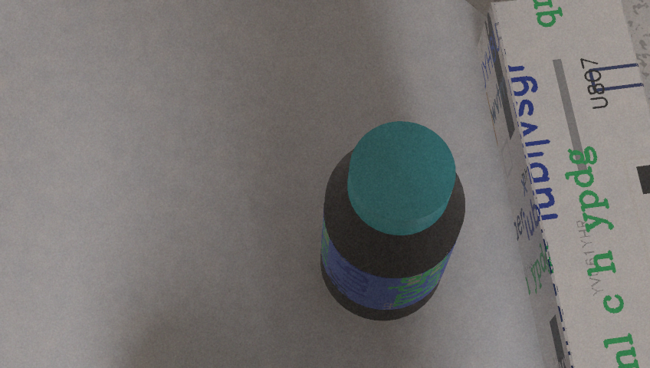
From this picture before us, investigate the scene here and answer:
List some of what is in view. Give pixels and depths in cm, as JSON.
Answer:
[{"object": "bottle", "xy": [391, 221], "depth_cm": 34.3}]

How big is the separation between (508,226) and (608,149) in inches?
1.89

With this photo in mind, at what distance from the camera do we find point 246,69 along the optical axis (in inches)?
17.83

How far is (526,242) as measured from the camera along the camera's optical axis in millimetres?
419

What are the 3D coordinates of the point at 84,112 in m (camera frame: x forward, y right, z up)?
(0.445, -0.087, 0.026)

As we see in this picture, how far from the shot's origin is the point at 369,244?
1.178ft

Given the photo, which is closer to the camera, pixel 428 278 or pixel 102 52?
pixel 428 278

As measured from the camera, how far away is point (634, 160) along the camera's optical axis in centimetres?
40.4

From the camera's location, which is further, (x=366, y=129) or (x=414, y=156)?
(x=366, y=129)

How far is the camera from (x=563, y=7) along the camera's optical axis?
42.4 cm

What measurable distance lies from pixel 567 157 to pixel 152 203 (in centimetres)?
14.4

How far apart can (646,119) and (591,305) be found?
6.8 centimetres

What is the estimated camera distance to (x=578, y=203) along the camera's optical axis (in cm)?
39.8

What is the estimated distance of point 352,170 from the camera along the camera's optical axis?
0.346 meters

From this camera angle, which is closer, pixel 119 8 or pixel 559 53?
pixel 559 53

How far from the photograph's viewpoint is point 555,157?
1.325 feet

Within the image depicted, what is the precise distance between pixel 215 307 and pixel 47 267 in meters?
0.060

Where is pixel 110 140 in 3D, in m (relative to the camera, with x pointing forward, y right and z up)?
(0.442, -0.077, 0.015)
